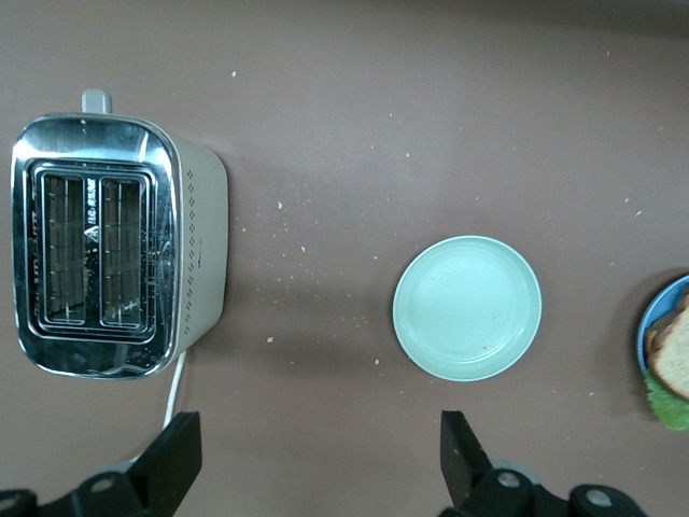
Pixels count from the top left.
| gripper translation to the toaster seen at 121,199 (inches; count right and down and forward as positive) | (-8.2, -4.0, 9.6) |
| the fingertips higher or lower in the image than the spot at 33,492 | higher |
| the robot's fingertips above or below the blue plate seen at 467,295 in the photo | below |
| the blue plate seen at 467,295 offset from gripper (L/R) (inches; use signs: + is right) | 6.8 |
